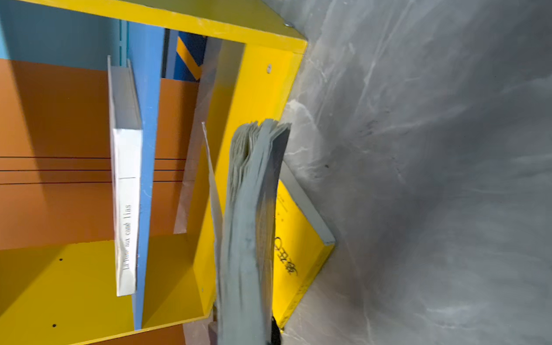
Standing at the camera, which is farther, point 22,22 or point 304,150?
point 22,22

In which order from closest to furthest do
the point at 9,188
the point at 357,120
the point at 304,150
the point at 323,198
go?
the point at 357,120, the point at 323,198, the point at 304,150, the point at 9,188

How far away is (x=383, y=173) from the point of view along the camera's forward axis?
0.22m

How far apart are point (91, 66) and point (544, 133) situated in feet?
2.03

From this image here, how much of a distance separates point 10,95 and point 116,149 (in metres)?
0.41

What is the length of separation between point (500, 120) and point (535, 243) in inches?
2.18

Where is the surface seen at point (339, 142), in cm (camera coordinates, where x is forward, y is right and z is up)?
(25.3, 5.0, 2.2)

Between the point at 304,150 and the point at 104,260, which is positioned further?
the point at 104,260

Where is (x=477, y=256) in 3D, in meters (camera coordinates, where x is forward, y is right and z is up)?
(0.165, 0.104, -0.041)

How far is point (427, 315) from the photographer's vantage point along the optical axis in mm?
186

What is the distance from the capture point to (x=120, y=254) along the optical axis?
1.174 feet

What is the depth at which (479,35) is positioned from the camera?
0.547ft

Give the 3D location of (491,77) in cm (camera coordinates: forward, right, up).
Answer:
(16.2, 10.5, 4.3)

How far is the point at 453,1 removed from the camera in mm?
178

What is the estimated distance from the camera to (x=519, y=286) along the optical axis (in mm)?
150

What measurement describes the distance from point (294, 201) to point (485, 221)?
14.6 cm

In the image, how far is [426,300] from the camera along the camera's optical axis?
187 millimetres

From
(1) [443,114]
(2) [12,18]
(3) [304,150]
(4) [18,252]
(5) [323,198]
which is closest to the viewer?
(1) [443,114]

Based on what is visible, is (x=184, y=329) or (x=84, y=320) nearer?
(x=84, y=320)

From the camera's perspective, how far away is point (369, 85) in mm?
227

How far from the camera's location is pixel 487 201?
0.533 ft

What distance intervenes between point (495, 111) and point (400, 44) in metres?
0.07

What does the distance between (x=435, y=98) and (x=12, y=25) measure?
0.60 metres
